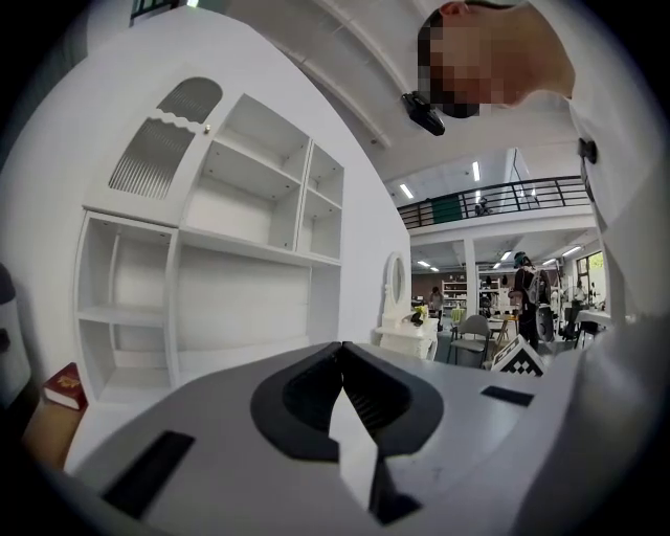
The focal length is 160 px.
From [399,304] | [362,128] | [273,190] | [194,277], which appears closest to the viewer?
[194,277]

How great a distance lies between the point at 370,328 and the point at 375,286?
40.7cm

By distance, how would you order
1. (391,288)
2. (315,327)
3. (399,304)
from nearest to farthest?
(315,327)
(391,288)
(399,304)

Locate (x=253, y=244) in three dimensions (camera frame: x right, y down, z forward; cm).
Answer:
(-28.0, -7.2, 48.5)

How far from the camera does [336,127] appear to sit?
126.7 centimetres

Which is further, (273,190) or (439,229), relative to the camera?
(439,229)

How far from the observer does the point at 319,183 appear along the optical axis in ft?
3.379

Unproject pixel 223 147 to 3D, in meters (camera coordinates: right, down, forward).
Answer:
(-0.395, -0.410, 0.394)

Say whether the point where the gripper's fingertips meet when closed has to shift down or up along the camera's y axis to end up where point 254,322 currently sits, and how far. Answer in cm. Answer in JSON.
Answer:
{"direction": "down", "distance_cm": 22.9}

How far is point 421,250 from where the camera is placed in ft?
15.796

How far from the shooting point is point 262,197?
2.396 feet

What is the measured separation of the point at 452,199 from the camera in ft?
11.590

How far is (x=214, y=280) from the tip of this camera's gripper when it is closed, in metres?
0.722

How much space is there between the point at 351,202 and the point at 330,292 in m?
0.837

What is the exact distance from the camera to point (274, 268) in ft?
2.670

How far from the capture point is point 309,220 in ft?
3.205

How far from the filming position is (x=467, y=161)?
336.0 cm

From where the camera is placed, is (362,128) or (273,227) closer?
(273,227)

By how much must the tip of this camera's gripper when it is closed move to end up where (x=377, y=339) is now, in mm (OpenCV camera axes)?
(398, 716, 1424)

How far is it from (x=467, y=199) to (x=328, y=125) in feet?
13.406

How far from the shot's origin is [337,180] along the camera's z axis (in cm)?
92.3

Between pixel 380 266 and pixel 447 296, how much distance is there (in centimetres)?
560.5

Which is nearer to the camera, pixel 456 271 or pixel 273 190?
pixel 273 190

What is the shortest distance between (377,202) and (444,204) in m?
3.265

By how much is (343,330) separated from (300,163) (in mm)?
1105

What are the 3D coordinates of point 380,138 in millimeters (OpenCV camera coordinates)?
(1367, -4150, 4225)

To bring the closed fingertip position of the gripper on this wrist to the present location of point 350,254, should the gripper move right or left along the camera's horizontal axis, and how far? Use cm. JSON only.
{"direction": "right", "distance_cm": 8.5}
